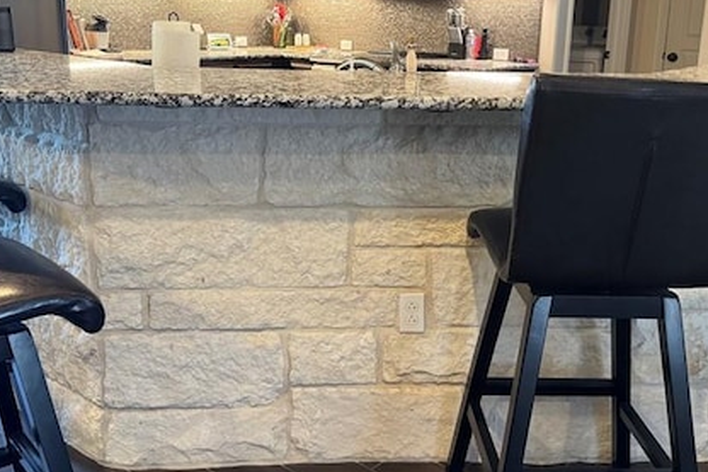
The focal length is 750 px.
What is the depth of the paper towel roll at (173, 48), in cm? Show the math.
Edges: (176, 20), (176, 70)
Physical size ~ 14.5 cm
Size in the image = 70 - 20 = 50 px
Depth = focal length * physical size / size in the image = 750 * 14.5 / 50 = 217.5 cm
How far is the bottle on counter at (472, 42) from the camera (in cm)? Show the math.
Edges: (472, 27), (472, 60)
Physical size ~ 20.5 cm
Size in the image = 60 - 27 = 33 px
Depth = focal length * physical size / size in the image = 750 * 20.5 / 33 = 465.9 cm
